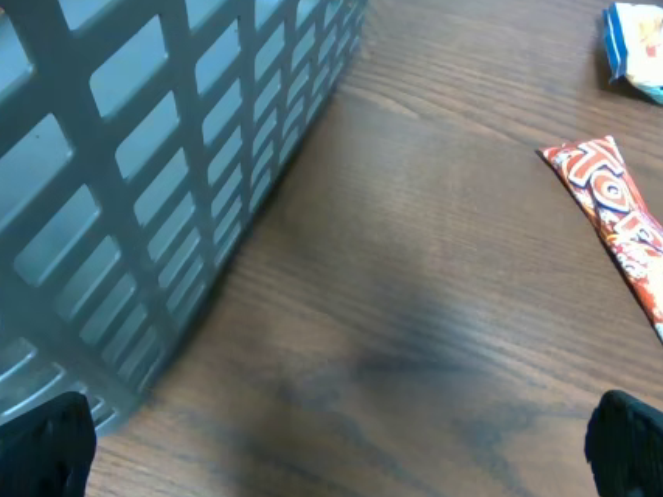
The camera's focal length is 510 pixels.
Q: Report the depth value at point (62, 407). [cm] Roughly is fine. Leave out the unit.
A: 9
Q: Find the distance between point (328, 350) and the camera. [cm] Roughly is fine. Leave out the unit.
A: 28
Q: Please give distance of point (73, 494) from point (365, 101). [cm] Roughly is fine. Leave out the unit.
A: 34
